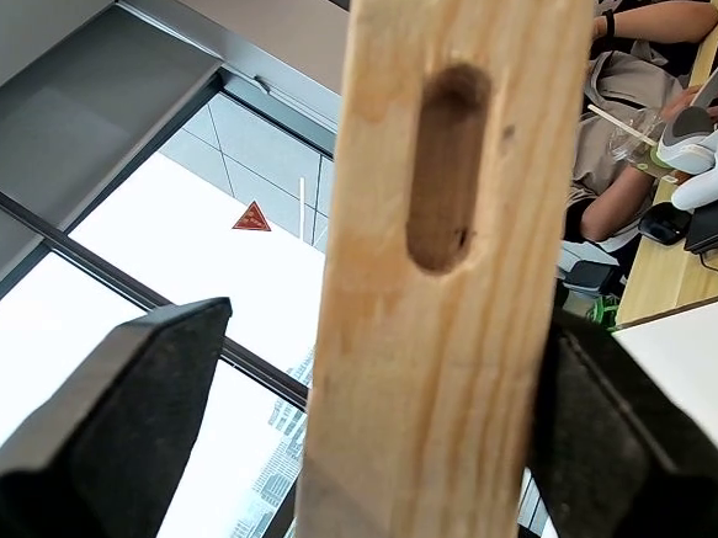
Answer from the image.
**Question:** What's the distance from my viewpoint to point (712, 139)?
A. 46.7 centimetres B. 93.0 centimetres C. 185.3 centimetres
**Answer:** A

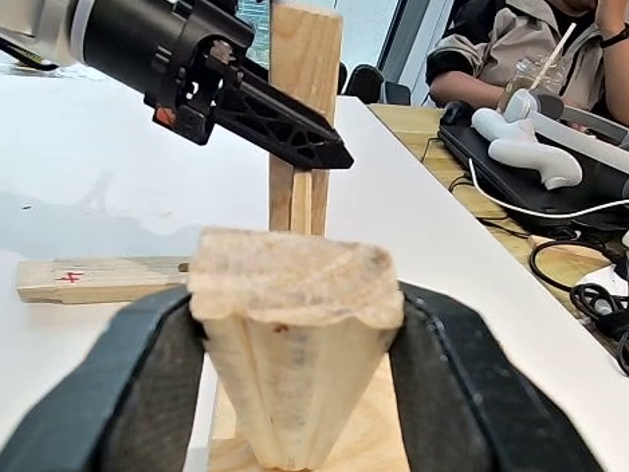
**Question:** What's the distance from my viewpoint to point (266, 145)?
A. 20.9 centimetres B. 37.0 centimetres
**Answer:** A

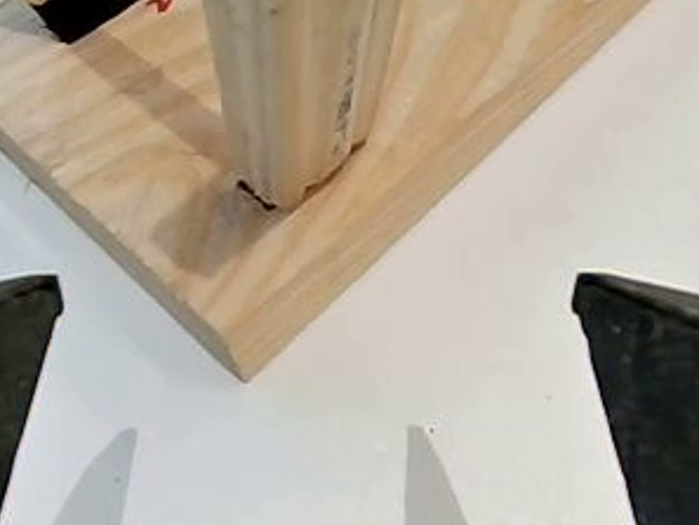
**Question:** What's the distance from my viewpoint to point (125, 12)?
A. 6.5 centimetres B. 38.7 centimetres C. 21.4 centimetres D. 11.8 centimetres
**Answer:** C

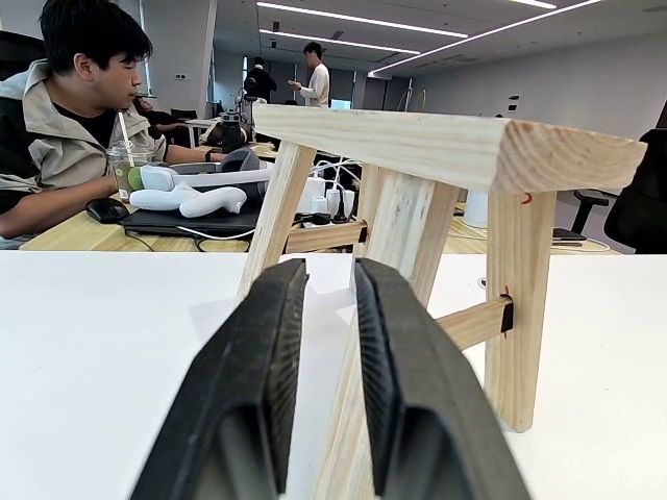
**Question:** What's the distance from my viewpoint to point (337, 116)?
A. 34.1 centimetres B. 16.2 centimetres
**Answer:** B

